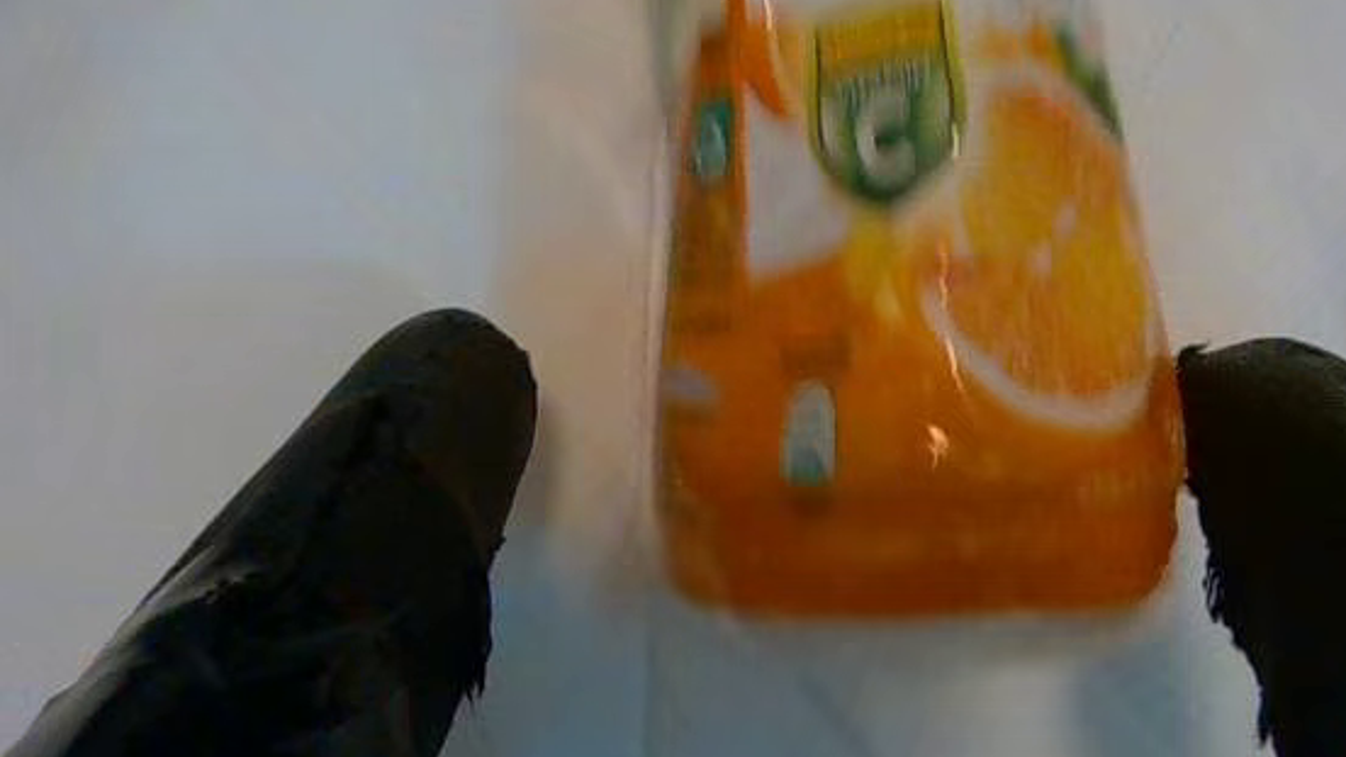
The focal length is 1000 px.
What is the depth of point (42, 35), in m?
0.132
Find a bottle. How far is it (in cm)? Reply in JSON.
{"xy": [921, 400], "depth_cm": 8.3}
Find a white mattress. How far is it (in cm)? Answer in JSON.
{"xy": [327, 62], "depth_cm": 13.7}
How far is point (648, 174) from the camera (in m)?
0.141
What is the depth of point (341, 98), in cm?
13.6
